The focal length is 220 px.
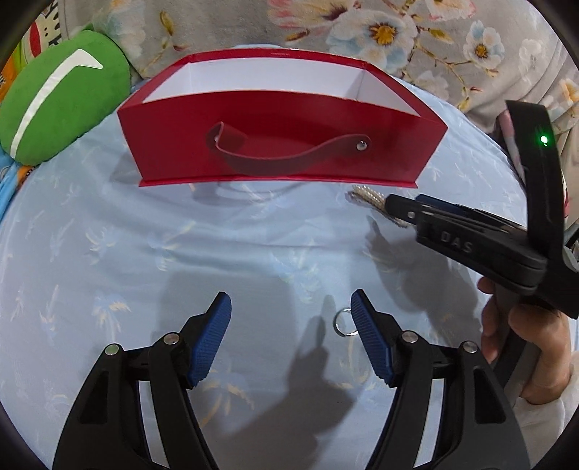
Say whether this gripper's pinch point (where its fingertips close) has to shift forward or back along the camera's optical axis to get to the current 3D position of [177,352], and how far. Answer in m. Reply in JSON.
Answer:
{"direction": "back", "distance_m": 0.064}

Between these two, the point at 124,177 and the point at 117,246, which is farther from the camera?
the point at 124,177

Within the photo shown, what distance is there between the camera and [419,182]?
0.252 metres

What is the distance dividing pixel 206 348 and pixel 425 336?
0.518ft

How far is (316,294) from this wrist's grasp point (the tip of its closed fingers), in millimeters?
30

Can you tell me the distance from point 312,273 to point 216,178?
0.434ft

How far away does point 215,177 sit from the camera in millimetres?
210

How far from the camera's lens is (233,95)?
0.466 feet

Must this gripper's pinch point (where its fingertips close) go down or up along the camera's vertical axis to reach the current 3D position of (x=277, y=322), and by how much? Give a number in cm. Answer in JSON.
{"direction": "down", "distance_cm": 2.4}

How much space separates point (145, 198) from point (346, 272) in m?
0.200

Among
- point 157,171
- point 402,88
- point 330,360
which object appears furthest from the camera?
point 402,88

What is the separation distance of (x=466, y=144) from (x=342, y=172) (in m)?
0.429

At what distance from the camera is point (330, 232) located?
0.610 ft

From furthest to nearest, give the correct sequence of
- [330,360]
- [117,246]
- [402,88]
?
[402,88] → [117,246] → [330,360]

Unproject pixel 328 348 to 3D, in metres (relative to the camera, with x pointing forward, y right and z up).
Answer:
(0.132, 0.025, -0.075)

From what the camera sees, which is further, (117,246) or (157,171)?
(157,171)

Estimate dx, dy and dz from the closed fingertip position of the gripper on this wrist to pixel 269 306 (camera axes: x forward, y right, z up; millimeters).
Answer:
(15, -13, -14)

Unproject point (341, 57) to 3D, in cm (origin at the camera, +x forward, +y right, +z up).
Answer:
(29.3, 9.1, 31.3)

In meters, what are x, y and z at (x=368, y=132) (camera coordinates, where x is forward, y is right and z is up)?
(0.181, 0.073, 0.094)

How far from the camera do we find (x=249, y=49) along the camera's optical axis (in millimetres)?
272

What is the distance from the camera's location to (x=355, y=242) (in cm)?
18.2

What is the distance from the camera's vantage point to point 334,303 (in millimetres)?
150

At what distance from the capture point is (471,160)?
34.2 cm

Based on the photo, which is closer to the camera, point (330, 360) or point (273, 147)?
point (330, 360)

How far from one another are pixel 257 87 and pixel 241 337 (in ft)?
1.281

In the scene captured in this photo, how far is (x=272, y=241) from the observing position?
0.174 meters

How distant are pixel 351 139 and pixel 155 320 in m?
0.216
